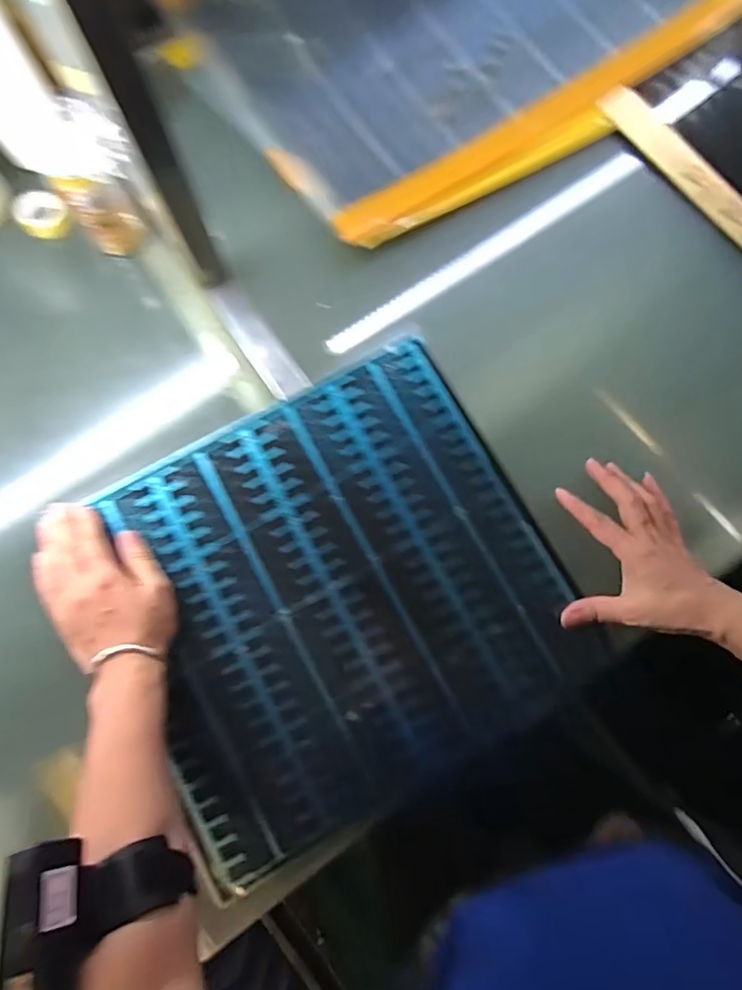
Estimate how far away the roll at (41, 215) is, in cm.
47.5
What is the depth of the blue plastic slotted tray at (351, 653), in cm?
43.4
